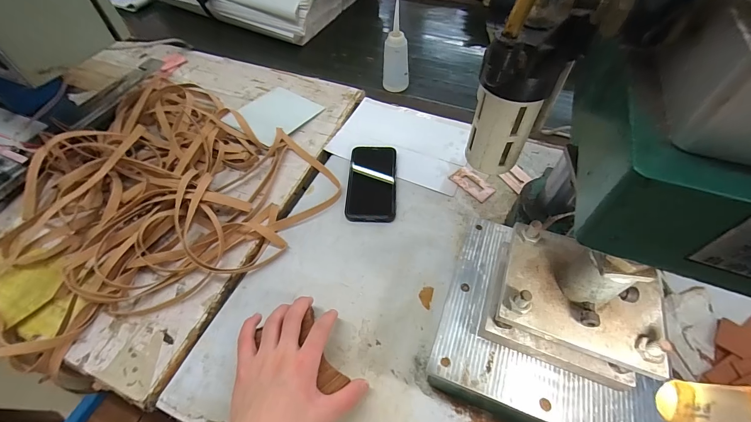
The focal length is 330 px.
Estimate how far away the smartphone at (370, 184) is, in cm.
53.7
